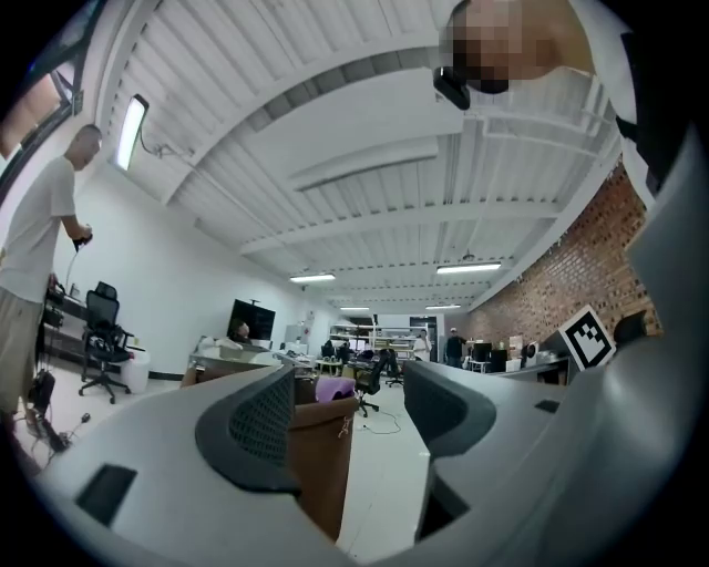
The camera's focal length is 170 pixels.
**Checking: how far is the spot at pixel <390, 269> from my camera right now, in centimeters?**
Around 385.0 cm.

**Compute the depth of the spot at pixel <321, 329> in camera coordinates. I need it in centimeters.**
Around 562.9 cm.

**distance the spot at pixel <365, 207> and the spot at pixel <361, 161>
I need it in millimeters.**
Around 973 mm.

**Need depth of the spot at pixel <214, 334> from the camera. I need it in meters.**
Around 2.786 m.

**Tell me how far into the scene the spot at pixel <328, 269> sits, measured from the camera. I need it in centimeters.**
Around 418.8 cm.

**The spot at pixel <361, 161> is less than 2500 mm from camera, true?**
Yes.

